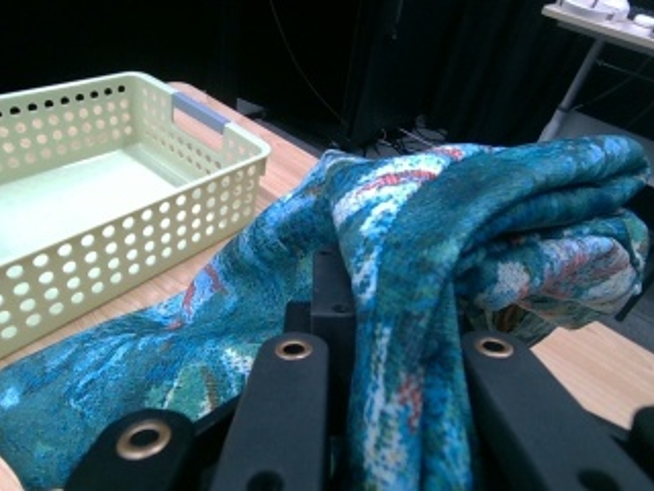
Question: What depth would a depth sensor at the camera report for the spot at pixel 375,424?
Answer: ~65 millimeters

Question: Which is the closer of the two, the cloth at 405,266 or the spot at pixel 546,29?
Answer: the cloth at 405,266

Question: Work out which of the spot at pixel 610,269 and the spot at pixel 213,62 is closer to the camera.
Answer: the spot at pixel 610,269

